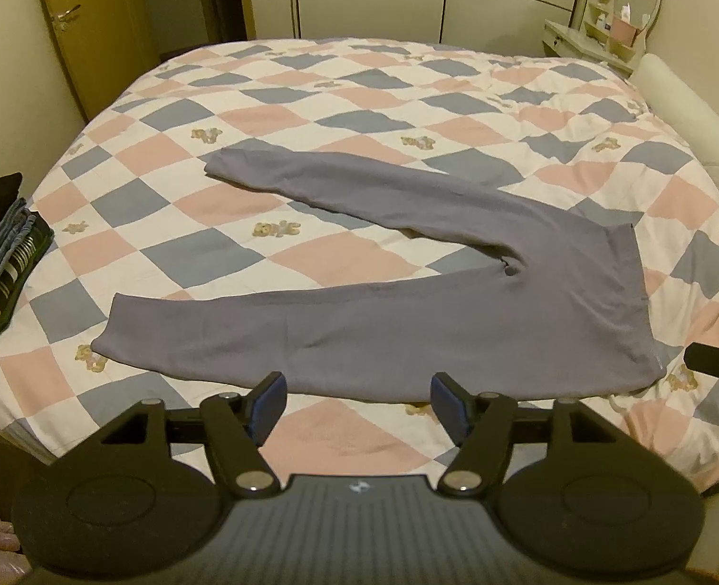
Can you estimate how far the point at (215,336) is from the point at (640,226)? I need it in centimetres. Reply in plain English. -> The distance of the point at (640,226) from the point at (215,336) is about 73.2 cm.
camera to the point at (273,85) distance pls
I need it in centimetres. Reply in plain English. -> The point at (273,85) sits 80.6 cm from the camera.
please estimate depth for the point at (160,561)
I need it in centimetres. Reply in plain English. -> The depth of the point at (160,561) is 3.5 cm.
